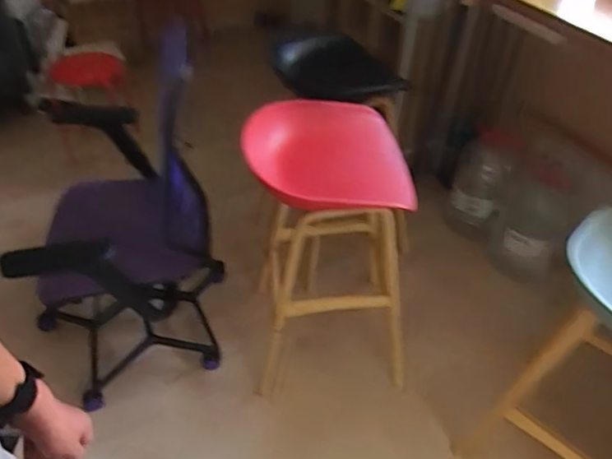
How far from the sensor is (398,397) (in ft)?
5.71

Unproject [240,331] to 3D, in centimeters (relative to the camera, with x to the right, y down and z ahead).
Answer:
(-27.2, 42.6, 218.2)

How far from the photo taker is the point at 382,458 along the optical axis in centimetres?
165.3

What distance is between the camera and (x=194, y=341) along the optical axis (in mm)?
1800

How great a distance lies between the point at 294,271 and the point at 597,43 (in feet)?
3.79

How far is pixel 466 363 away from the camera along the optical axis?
5.743 feet

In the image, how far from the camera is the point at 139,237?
1.91 meters

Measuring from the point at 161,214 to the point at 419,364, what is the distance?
1.06 m

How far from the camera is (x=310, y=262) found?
185.3 centimetres

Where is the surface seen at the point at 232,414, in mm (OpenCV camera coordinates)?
(-248, 624, 1764)

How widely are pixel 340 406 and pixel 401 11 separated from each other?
161.2cm

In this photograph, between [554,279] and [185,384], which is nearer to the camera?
[185,384]

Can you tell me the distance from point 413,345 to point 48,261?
4.021 ft

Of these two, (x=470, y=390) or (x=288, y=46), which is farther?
(x=288, y=46)

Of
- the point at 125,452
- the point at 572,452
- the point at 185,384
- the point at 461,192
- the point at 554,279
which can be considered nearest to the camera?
the point at 572,452

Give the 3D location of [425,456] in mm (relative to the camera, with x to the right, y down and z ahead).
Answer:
(373, 709, 1633)

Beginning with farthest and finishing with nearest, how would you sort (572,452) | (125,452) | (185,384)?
(185,384) > (125,452) > (572,452)

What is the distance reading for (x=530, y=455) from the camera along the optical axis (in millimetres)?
1542

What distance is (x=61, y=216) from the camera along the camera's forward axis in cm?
195.9

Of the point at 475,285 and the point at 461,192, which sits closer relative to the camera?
the point at 475,285

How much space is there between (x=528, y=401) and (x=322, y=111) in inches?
43.41

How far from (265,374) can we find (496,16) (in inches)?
54.77

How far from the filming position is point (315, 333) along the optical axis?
1853 millimetres
